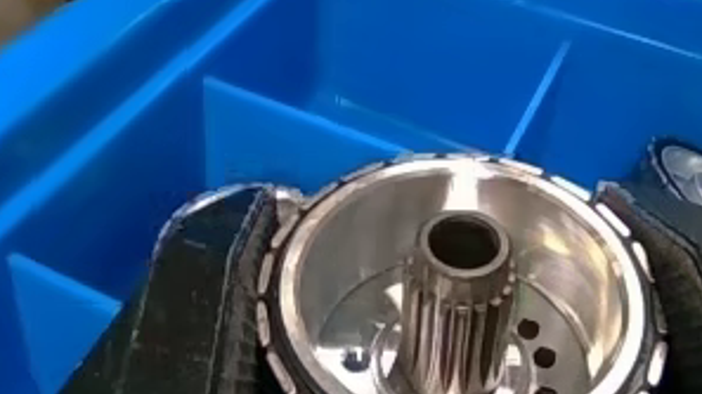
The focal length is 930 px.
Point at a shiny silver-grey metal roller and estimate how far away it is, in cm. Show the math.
Position in the image: (462, 329)
Endpoints: (270, 372), (660, 372)
Size in pixels = 660 − 270 = 390 px
Actual size ≈ 3.1 cm
Depth = focal length × actual size ÷ size in pixels = 930 × 3.1 ÷ 390 = 7.4 cm
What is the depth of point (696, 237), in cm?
8.0
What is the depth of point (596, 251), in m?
0.080
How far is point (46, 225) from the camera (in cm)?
13.5
